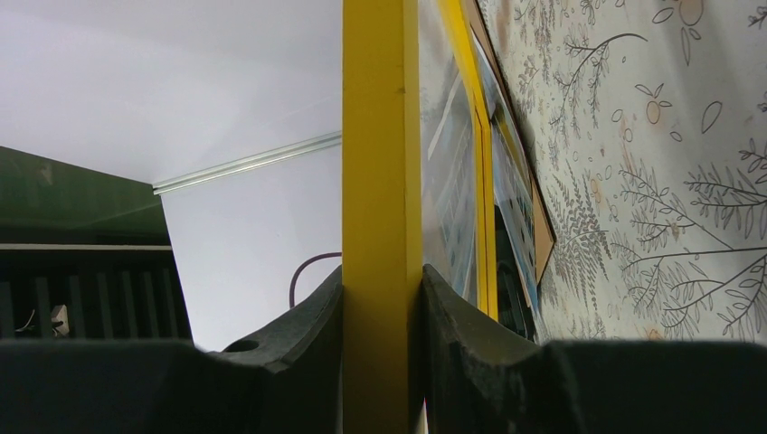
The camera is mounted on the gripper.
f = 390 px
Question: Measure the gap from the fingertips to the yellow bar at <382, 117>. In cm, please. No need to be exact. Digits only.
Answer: 6

